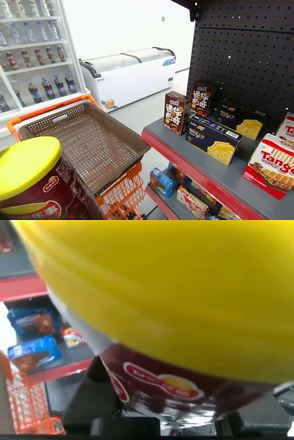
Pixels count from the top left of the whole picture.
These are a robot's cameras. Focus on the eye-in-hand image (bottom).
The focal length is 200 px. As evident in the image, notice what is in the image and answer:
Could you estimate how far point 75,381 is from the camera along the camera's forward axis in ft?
3.500

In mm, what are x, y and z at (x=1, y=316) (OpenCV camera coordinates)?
(-497, -47, 677)

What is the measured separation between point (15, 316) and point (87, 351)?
27.7cm

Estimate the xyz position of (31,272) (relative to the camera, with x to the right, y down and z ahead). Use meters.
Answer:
(-0.214, -0.106, 0.369)

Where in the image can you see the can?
[183,293]

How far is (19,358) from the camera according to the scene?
0.641 m

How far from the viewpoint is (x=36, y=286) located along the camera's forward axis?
384mm

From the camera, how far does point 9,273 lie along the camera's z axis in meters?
0.353

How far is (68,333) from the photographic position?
28.59 inches

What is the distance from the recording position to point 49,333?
0.756 m

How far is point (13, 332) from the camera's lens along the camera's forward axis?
69.8cm

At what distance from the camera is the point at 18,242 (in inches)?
15.38
